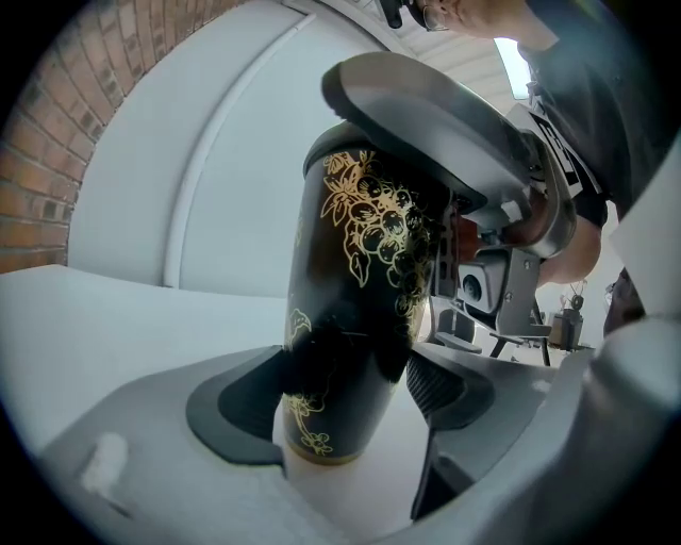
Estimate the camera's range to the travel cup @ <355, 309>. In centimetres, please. 7.4 centimetres
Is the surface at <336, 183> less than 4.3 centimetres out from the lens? No
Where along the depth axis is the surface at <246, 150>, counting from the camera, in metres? 0.374 metres
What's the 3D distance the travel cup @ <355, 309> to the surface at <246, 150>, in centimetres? 56.4 centimetres
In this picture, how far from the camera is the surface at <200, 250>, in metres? 0.348 metres
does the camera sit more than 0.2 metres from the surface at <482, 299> No
